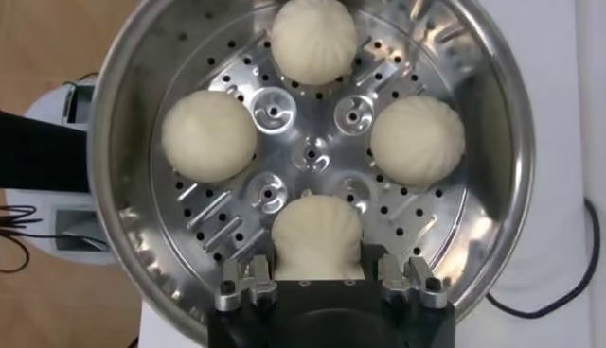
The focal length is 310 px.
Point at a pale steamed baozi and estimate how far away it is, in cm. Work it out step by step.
Position in the image: (314, 35)
Endpoints: (272, 42), (356, 42)
Apparent size = 356 − 272 = 84 px
Actual size ≈ 6.9 cm
Depth = focal length × actual size ÷ apparent size = 310 × 6.9 ÷ 84 = 25.5 cm
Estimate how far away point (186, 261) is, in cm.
25.6
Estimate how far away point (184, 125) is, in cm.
22.7
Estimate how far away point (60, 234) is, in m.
0.90
